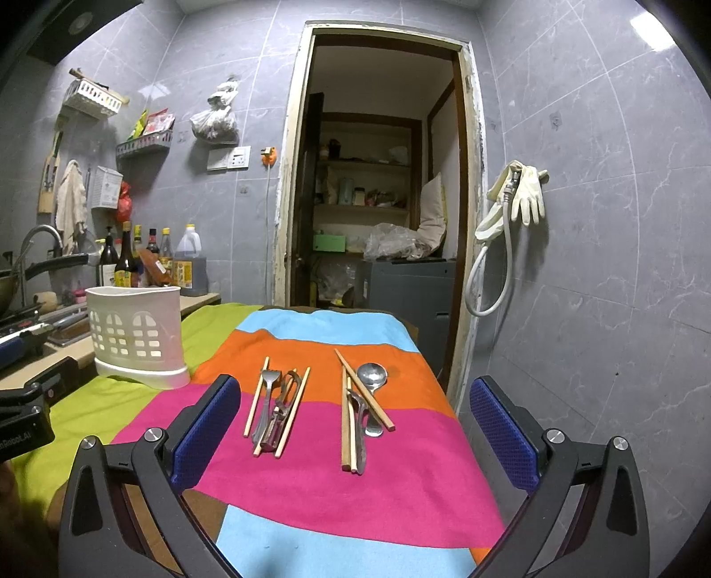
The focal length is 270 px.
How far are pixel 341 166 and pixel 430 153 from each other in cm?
73.8

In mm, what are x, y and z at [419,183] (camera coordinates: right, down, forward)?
(537, -918, 2029)

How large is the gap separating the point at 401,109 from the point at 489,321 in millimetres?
1935

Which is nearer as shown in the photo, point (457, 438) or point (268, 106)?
point (457, 438)

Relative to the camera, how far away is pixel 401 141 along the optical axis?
2066mm

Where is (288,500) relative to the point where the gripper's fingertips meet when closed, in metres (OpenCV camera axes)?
(-0.049, 0.114, 0.028)

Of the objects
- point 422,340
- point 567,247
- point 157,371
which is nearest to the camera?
point 157,371

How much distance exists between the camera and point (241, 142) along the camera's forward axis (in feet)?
2.74

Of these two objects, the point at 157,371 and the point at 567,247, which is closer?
the point at 157,371

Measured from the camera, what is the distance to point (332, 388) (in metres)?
0.34

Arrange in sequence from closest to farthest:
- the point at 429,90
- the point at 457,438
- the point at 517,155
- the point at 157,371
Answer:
the point at 457,438 → the point at 157,371 → the point at 517,155 → the point at 429,90

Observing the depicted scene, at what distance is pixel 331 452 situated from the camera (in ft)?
0.71

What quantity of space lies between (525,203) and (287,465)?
0.83m

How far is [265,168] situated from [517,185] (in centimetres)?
86.7

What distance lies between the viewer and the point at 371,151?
2084 millimetres

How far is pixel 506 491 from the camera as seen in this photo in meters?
0.63

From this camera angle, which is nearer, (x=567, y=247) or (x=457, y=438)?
(x=457, y=438)

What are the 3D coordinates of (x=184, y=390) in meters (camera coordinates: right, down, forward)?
(-0.218, 0.120, 0.290)

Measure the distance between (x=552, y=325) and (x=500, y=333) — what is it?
0.30m

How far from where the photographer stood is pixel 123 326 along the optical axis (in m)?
0.26

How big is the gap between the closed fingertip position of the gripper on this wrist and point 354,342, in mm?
376

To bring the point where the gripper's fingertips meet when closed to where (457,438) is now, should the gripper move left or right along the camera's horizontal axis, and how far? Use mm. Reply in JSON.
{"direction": "right", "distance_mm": 109}

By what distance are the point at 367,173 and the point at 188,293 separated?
1788mm

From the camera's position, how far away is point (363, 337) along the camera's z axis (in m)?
0.52

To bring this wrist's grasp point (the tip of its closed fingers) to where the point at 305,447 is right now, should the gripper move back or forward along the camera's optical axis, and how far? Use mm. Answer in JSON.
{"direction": "forward", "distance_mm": 93}

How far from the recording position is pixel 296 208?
0.98 m

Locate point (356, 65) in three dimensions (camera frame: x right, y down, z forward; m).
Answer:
(0.025, -1.685, 1.458)
